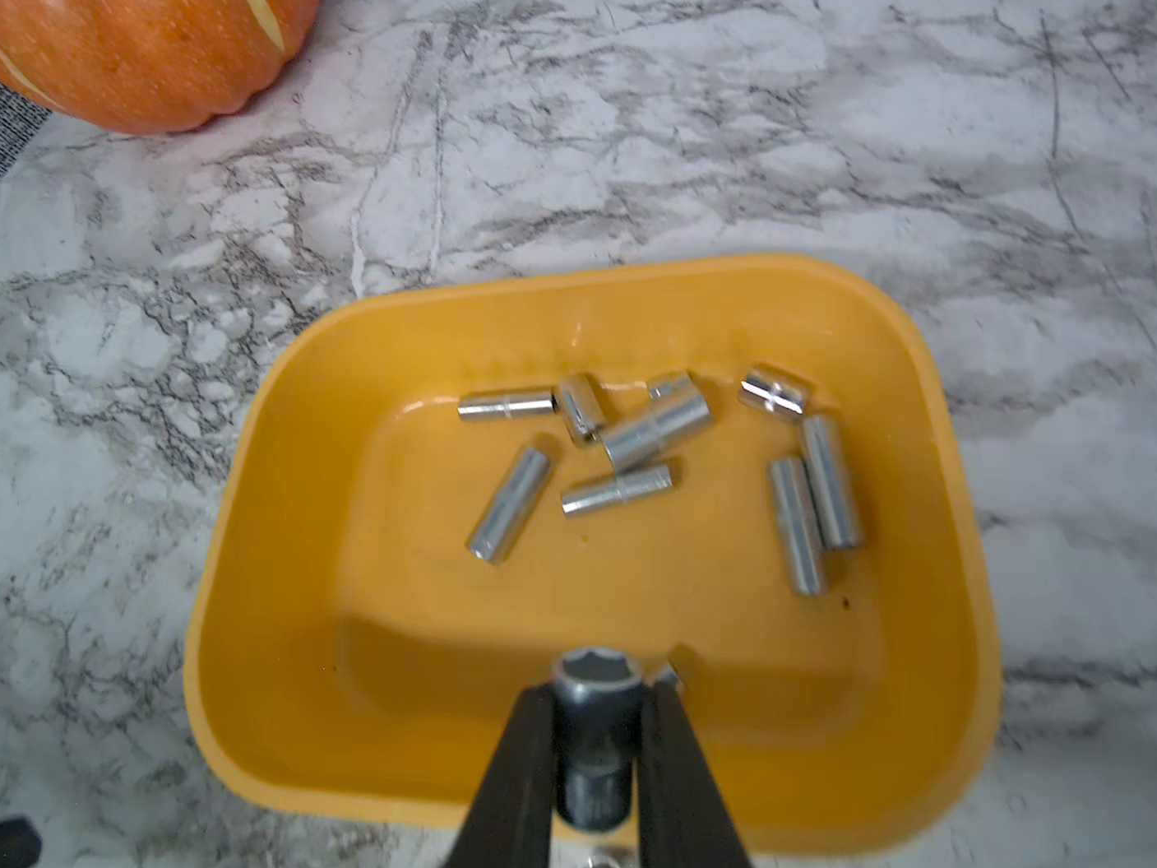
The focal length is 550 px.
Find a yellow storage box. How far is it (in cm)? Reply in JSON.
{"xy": [304, 612], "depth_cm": 22.4}
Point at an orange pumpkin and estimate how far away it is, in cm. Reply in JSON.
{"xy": [124, 21], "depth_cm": 32.2}
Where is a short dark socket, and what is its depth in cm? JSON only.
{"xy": [599, 684], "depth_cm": 8.7}
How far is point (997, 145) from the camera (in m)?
0.269
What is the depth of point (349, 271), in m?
0.324
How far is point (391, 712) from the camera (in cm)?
22.3
